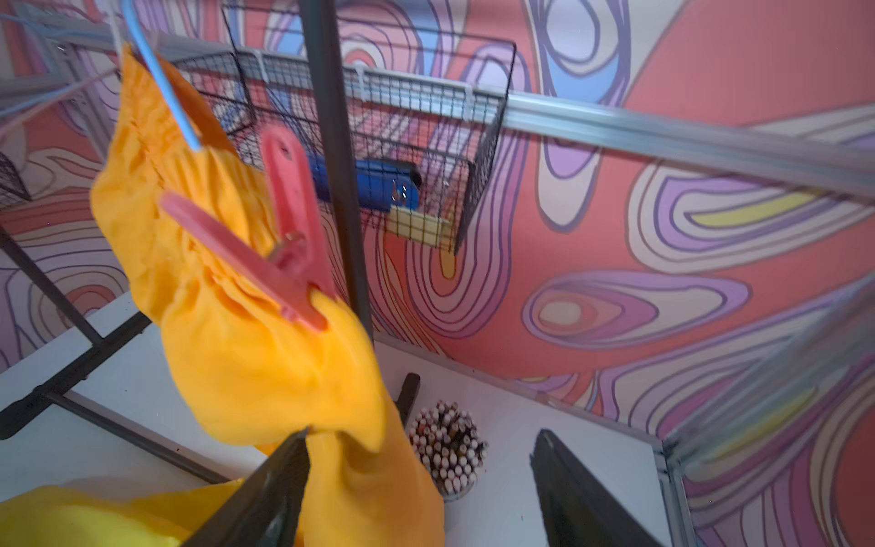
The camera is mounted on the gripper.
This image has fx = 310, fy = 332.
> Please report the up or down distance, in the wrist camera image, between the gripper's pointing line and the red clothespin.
Shift 5.1 cm up to line up.
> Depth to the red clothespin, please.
Maybe 8.2 cm.
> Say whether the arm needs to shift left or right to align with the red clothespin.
Left.
